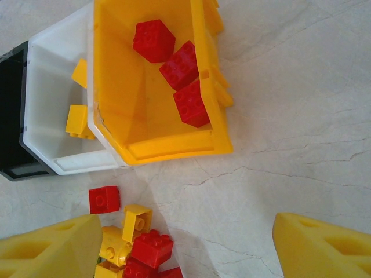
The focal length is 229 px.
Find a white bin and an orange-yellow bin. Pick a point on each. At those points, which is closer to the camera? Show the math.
White bin: at (58, 64), depth ≈ 31.7 cm
Orange-yellow bin: at (168, 147), depth ≈ 22.5 cm
Comparison: 22.5 < 31.7
Closer to the camera: orange-yellow bin
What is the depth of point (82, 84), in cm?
30.4
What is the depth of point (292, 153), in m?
0.21
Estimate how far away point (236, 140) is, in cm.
23.5
